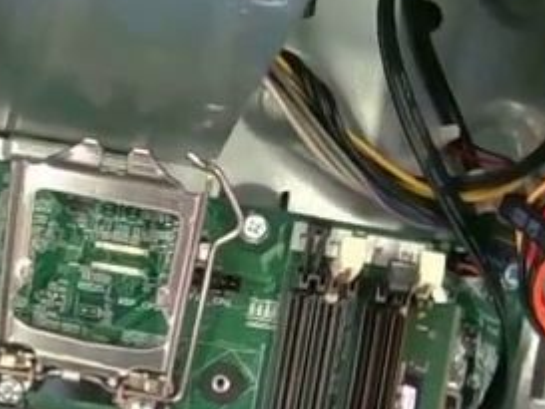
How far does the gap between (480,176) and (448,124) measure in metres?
0.02

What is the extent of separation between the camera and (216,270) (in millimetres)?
215

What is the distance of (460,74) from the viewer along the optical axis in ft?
0.80

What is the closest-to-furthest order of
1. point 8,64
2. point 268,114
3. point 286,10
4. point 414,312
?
point 286,10, point 8,64, point 414,312, point 268,114

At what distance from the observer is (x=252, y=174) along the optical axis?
0.753ft

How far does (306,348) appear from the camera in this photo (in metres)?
0.22

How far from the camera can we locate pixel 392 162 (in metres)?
0.22

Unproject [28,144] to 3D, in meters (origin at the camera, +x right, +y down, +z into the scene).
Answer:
(-0.068, -0.017, 0.216)

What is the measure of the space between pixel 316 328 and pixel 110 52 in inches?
4.44

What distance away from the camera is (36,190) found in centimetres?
18.6

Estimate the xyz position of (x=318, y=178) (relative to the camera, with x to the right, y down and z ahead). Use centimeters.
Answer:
(1.3, -0.7, 23.2)

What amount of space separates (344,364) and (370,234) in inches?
1.45

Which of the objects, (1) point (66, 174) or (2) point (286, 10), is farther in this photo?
(1) point (66, 174)

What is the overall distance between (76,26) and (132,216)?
10.3 centimetres

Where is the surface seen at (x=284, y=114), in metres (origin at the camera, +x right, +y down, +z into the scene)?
(0.003, -0.024, 0.214)

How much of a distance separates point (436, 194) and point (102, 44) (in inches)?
4.63

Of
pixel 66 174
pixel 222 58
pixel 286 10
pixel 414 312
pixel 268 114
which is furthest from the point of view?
pixel 268 114

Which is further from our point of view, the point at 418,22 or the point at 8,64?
the point at 418,22

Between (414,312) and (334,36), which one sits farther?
(334,36)

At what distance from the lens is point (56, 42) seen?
4.86 inches

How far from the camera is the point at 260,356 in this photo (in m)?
0.22

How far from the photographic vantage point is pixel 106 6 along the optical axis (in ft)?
0.34
